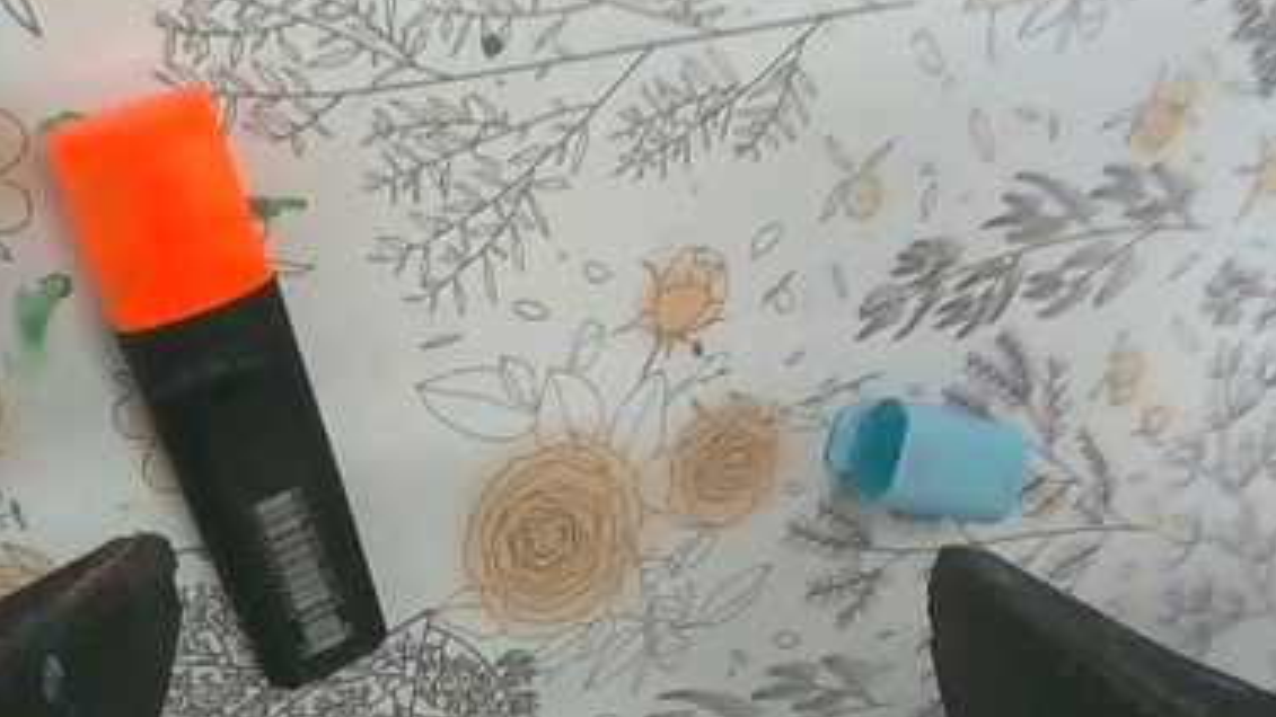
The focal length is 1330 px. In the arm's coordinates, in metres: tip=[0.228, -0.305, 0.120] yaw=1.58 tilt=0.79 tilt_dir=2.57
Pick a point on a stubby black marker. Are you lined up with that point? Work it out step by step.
Stubby black marker: at (150, 177)
Spot straight below the gripper: (302, 415)
Offset right in the picture ≈ -0.023 m
Offset up in the picture ≈ 0.040 m
Picture right, in the arm's axes = (cos(yaw), sin(yaw)) = (cos(1.58), sin(1.58)) = (-0.009, 1.000)
Picture up, in the arm's axes = (-sin(yaw), cos(yaw)) = (-1.000, -0.009)
Move = offset right × picture right + offset up × picture up = -0.023 × (-0.009, 1.000) + 0.040 × (-1.000, -0.009) = (-0.040, -0.023) m
Goal = tip + move = (0.228, -0.305) + (-0.040, -0.023) = (0.188, -0.328) m
Length of the move = √((-0.040)² + (-0.023)²) = 0.046 m
Lined up (within 0.02 m)? 0.046 ≥ 0.02, so no
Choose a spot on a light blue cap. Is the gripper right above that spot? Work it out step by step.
Light blue cap: at (908, 458)
Spot straight below the gripper: (302, 415)
Offset right in the picture ≈ 0.129 m
Offset up in the picture ≈ -0.023 m
Picture right, in the arm's axes = (cos(yaw), sin(yaw)) = (cos(1.58), sin(1.58)) = (-0.009, 1.000)
Picture up, in the arm's axes = (-sin(yaw), cos(yaw)) = (-1.000, -0.009)
Move = offset right × picture right + offset up × picture up = 0.129 × (-0.009, 1.000) + (-0.023) × (-1.000, -0.009) = (0.022, 0.129) m
Goal = tip + move = (0.228, -0.305) + (0.022, 0.129) = (0.250, -0.176) m
Length of the move = √(0.022² + 0.129²) = 0.131 m
Lined up (within 0.02 m)? 0.131 ≥ 0.02, so no
